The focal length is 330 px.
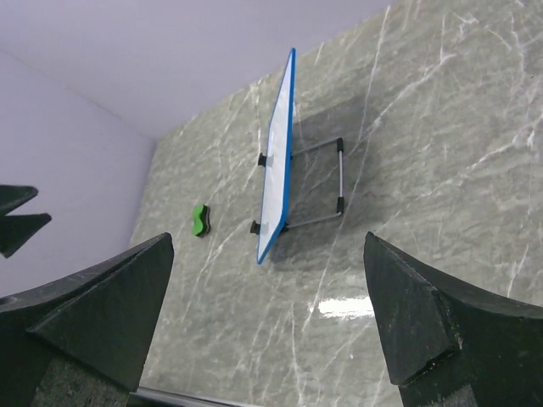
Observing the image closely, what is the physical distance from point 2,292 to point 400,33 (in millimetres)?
972

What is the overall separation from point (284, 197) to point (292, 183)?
230 millimetres

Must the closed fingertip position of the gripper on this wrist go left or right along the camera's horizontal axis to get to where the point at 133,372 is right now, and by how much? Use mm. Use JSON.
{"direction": "left", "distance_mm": 44}

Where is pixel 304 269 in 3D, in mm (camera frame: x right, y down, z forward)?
(41, 107, 529)

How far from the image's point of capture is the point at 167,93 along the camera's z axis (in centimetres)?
91.9

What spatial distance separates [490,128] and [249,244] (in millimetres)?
426

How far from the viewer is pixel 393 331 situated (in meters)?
0.111

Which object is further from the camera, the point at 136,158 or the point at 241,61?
the point at 136,158

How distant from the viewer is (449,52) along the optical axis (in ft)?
1.693

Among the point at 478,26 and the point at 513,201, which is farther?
the point at 478,26

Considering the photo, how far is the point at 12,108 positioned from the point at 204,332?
0.726 metres

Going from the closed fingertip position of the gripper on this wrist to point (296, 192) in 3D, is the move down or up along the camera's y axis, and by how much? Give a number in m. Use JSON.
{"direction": "up", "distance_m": 0.035}

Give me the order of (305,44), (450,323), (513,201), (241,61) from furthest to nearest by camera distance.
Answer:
1. (241,61)
2. (305,44)
3. (513,201)
4. (450,323)

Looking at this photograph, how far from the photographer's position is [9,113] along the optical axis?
804 mm

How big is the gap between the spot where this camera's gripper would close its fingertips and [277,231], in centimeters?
26.7

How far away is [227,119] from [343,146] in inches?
15.34

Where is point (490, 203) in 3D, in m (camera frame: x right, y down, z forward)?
(0.255, 0.002, 0.396)

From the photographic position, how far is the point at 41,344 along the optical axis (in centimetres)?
6.9

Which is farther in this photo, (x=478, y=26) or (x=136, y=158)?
(x=136, y=158)

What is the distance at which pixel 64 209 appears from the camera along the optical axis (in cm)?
85.1

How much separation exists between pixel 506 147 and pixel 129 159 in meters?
0.966

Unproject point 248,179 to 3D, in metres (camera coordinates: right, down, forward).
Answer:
(-0.064, -0.048, 0.707)

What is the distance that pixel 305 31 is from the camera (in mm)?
716

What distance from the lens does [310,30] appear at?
713 millimetres

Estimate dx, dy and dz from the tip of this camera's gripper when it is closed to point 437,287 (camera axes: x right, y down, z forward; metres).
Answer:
(0.047, 0.004, -0.062)

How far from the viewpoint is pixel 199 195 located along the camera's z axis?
2.630ft

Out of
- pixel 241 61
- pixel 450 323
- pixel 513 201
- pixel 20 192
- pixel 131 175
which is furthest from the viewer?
pixel 131 175
